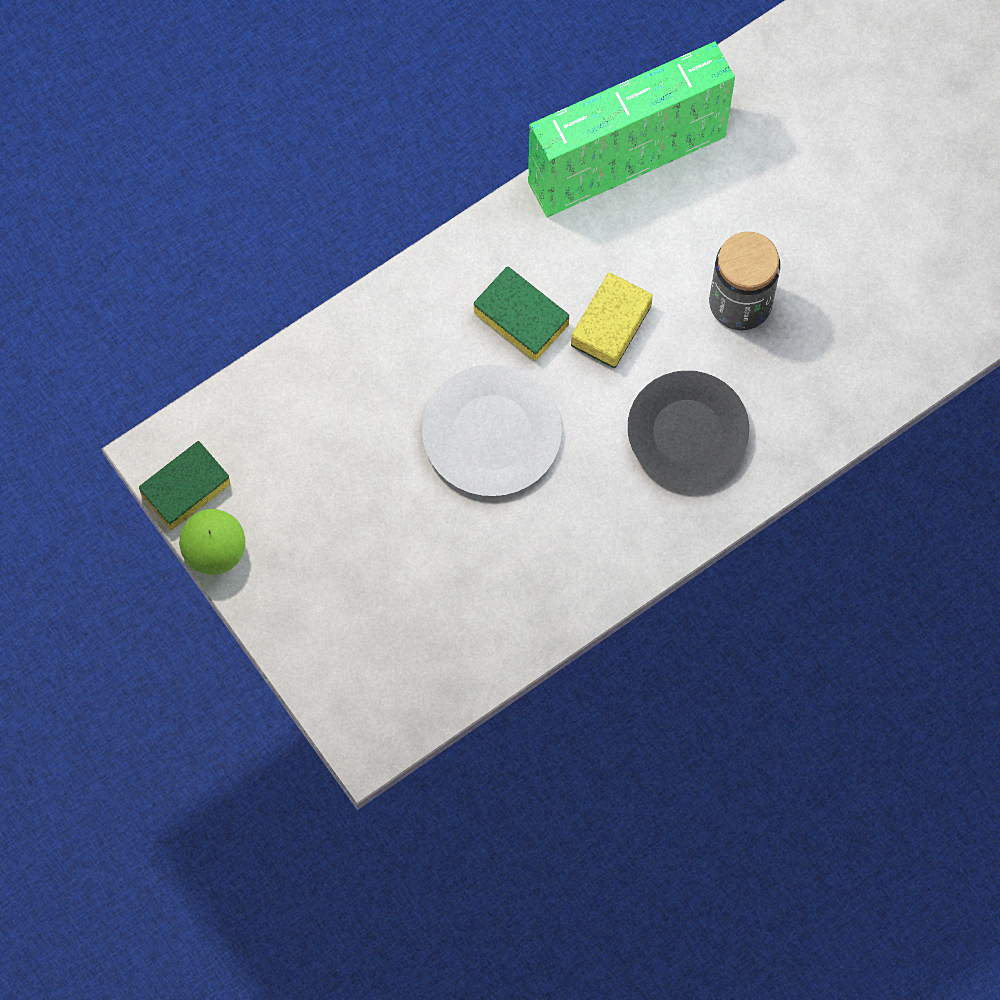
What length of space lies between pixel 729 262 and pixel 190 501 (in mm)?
742

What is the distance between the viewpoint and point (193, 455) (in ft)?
13.643

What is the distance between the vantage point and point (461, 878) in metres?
4.899

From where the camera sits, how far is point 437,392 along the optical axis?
4.206 m

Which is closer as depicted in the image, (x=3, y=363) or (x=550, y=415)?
(x=550, y=415)

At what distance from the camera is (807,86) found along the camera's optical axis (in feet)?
14.294

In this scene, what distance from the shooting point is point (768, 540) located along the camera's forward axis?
5.065m

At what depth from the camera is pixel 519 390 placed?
421.1cm

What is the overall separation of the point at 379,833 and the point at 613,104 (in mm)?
1306

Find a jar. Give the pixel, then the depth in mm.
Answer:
(744, 281), 4110 mm

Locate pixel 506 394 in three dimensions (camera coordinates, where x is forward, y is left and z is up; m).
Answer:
(4.214, -0.008, 0.135)

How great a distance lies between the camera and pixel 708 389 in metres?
4.209

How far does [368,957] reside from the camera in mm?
4862

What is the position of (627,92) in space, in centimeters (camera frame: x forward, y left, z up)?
(415.0, -16.1, 51.5)

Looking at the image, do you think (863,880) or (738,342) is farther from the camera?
(863,880)

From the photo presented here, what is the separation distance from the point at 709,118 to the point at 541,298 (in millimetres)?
320

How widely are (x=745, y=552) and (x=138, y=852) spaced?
103.2cm

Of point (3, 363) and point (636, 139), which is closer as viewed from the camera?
point (636, 139)
